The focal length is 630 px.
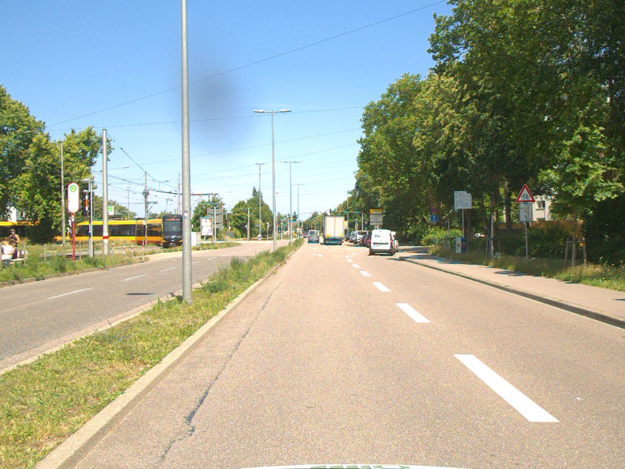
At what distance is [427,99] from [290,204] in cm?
1954

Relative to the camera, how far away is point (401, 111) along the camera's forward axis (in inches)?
2851

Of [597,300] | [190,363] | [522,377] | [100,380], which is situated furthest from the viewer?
[597,300]

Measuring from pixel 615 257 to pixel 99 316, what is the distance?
21.3m

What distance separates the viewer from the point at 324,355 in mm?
8095

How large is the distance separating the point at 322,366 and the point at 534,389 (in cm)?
235

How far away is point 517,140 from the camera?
33314 millimetres

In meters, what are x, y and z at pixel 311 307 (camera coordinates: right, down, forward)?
(-0.02, 1.46, 13.22)

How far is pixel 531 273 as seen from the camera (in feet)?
75.3

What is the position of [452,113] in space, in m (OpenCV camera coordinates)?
(10.13, -8.36, 45.32)

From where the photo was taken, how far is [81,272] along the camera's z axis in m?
27.7

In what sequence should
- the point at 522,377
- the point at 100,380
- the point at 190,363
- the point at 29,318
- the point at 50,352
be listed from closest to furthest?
the point at 100,380 < the point at 522,377 < the point at 190,363 < the point at 50,352 < the point at 29,318

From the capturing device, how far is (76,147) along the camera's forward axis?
72.8 meters

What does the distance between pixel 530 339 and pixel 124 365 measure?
234 inches

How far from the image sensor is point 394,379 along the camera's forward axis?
674 cm

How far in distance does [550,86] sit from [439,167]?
14.0 meters

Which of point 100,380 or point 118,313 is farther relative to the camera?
point 118,313

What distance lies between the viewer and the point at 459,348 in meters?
8.66

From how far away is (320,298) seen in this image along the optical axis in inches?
598

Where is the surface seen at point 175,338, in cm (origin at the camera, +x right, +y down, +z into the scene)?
(-182, 133, 847)

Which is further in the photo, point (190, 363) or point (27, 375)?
point (190, 363)

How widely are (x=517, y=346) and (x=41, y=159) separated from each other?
6638 cm

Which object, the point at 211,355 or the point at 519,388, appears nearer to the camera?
the point at 519,388
